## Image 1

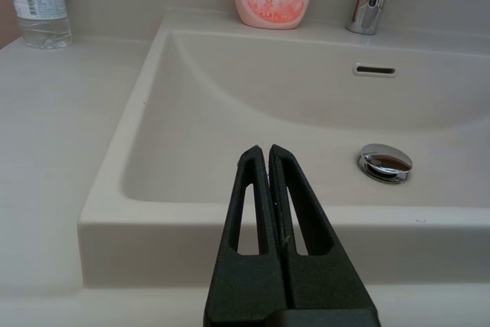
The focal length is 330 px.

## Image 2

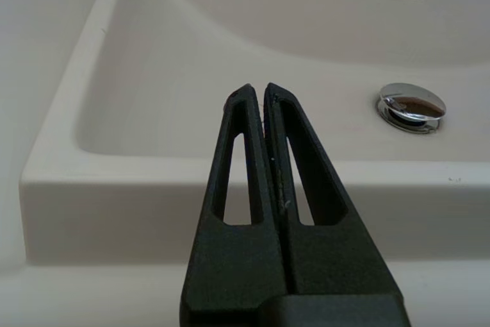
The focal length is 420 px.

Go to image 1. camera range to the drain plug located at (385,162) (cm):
43.0
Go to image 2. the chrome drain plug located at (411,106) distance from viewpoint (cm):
43.2
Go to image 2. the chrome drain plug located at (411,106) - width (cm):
6.8
